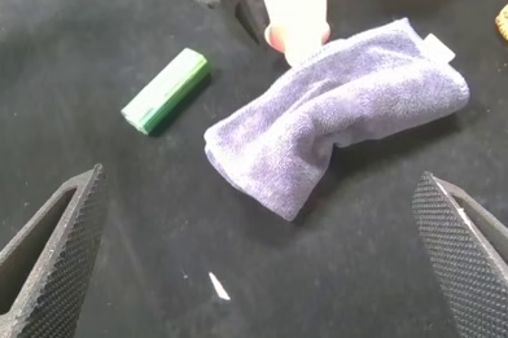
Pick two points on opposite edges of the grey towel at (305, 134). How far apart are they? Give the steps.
Real size ≈ 16.0 cm
Opposite edges: (232, 183), (428, 54)
Size in pixels = √((428 - 232)² + (183 - 54)²) = 235 px
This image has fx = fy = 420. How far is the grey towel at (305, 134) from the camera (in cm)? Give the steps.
Depth = focal length × real size / size in pixels = 420 × 16.0 / 235 = 28.6 cm
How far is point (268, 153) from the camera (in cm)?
26.7
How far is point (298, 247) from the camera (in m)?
0.28
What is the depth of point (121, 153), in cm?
35.2
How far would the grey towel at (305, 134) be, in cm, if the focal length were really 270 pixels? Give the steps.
Depth = focal length × real size / size in pixels = 270 × 16.0 / 235 = 18.4 cm
